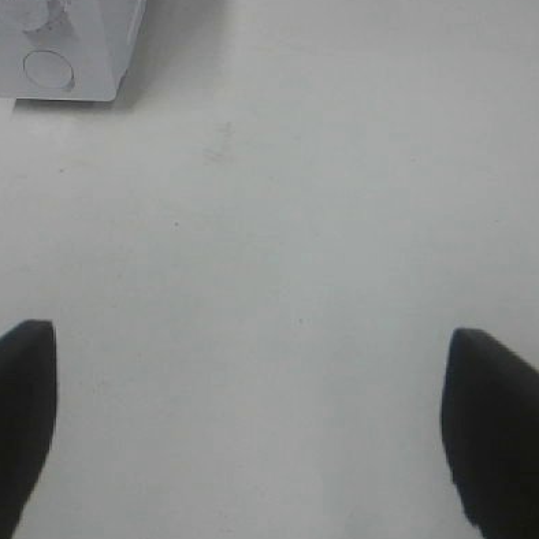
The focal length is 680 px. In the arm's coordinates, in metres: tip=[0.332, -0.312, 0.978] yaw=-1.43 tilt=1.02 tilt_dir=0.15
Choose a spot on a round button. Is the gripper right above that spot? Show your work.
Round button: at (48, 70)
Spot straight below the gripper: below the image
Offset right in the image: about -0.147 m
Offset up in the image: about 0.335 m
Image right, in the arm's axes = (cos(yaw), sin(yaw)) = (cos(-1.43), sin(-1.43)) = (0.140, -0.990)
Image up, in the arm's axes = (-sin(yaw), cos(yaw)) = (0.990, 0.140)
Move = offset right * image right + offset up * image up = -0.147 * (0.140, -0.990) + 0.335 * (0.990, 0.140) = (0.311, 0.192) m
New position = tip + move = (0.332, -0.312) + (0.311, 0.192) = (0.643, -0.120) m
Length of the move = sqrt(0.311^2 + 0.192^2) = 0.365 m
Lined up (within 0.02 m)? 0.365 >= 0.02, so no
